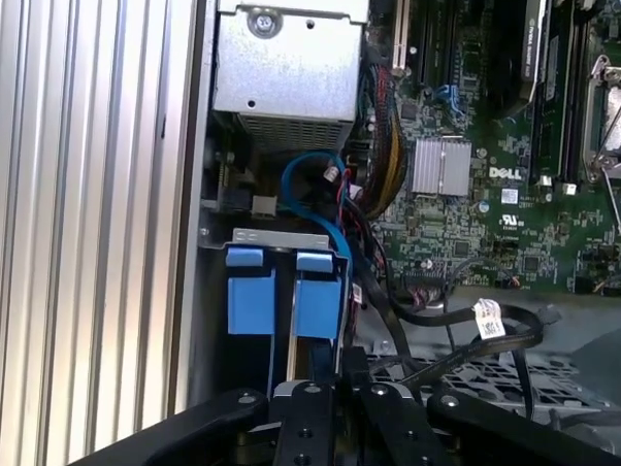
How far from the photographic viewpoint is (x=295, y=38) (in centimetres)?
17.8

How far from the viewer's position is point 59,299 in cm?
33.6

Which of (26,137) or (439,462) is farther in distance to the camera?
(26,137)

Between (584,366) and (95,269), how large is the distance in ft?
1.260

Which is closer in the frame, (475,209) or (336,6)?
(336,6)

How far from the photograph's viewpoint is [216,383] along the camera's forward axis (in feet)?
0.824

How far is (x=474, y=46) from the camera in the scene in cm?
32.3

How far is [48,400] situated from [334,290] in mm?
300

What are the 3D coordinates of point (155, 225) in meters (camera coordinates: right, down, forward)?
(-0.130, -0.006, 0.340)

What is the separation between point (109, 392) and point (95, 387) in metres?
0.013

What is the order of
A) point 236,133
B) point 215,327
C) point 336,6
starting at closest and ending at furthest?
1. point 336,6
2. point 236,133
3. point 215,327

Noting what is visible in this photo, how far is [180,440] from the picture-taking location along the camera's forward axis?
8.8 centimetres

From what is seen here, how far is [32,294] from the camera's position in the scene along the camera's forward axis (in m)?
0.336

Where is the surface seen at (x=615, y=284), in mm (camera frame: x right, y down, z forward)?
(245, 41, 328)

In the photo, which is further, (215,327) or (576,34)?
(576,34)

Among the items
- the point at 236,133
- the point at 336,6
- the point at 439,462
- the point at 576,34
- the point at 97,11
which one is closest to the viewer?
the point at 439,462

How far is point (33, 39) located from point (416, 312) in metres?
0.386

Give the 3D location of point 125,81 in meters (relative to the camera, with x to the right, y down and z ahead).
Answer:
(-0.155, -0.126, 0.338)

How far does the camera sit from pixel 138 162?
339 millimetres

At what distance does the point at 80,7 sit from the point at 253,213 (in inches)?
10.09

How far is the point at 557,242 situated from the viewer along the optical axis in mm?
329

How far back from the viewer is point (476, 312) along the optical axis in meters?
0.226

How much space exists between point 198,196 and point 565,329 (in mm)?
322
